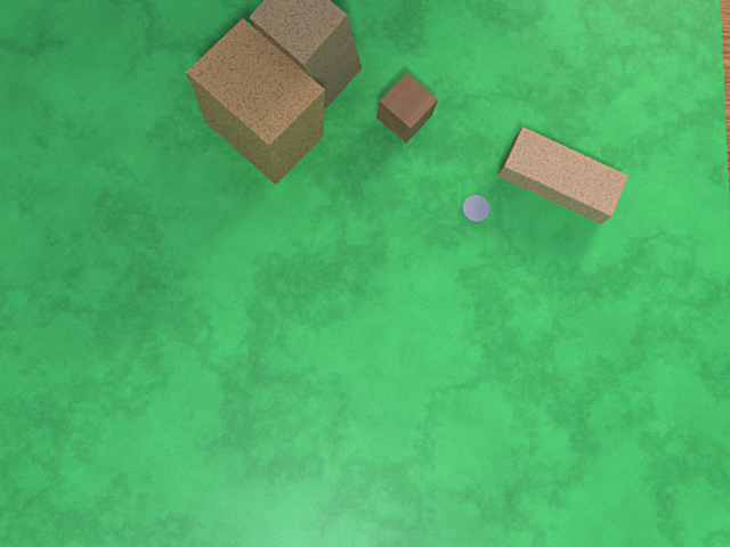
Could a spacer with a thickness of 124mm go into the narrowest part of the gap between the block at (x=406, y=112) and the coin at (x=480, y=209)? no
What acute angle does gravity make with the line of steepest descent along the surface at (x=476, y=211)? 90 degrees
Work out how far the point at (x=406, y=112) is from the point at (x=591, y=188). 173mm
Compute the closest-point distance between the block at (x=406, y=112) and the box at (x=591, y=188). 76mm
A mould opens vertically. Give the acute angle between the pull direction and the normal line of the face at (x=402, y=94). 0 degrees
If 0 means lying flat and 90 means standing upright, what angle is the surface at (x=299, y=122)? 89 degrees
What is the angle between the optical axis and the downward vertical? 12 degrees
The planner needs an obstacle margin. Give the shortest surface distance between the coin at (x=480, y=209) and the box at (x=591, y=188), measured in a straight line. 24mm
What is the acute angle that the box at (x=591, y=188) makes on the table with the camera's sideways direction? 25 degrees
